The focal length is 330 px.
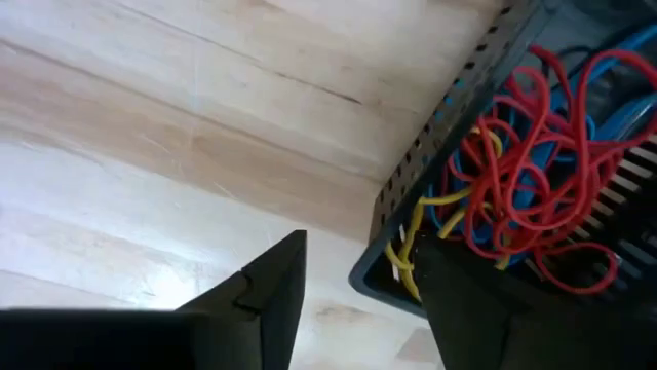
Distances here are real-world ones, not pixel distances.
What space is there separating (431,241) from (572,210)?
0.271 ft

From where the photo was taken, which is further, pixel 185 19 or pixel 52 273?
pixel 52 273

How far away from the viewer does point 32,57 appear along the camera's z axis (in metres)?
0.133

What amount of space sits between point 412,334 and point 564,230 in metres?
0.110

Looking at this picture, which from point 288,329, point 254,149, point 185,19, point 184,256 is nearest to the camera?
point 288,329

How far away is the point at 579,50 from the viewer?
13.4cm

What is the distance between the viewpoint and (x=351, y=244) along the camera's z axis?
17.8 cm

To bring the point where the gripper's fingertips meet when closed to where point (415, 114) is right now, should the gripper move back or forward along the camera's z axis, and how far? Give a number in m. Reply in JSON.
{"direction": "forward", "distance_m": 0.039}

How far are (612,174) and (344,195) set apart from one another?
119mm

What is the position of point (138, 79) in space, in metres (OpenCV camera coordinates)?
(-0.080, -0.045, 0.138)

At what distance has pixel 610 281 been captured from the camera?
0.470 feet

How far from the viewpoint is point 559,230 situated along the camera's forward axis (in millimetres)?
147

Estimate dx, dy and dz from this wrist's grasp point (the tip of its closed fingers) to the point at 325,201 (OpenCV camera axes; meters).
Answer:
(-0.012, -0.011, 0.057)

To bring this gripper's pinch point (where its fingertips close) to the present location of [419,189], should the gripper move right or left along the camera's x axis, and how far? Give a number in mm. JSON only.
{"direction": "right", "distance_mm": 18}

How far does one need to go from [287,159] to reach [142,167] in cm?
6.9

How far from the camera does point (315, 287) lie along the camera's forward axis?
19.1 cm

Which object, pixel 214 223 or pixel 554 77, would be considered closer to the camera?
pixel 554 77

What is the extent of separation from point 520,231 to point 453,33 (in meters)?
0.088

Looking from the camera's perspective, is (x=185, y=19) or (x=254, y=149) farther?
(x=254, y=149)

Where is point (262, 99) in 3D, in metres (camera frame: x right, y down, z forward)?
(-0.029, -0.038, 0.143)

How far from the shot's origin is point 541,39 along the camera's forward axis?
13.3cm

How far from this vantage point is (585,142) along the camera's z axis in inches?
5.00

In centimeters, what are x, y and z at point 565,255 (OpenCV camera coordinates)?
(10.9, 3.1, 15.2)

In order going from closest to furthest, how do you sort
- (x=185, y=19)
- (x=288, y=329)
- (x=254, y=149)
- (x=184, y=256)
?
(x=288, y=329) < (x=185, y=19) < (x=254, y=149) < (x=184, y=256)

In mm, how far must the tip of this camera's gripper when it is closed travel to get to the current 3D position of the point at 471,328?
46

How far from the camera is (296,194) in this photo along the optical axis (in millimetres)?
164

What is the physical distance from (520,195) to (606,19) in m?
0.077
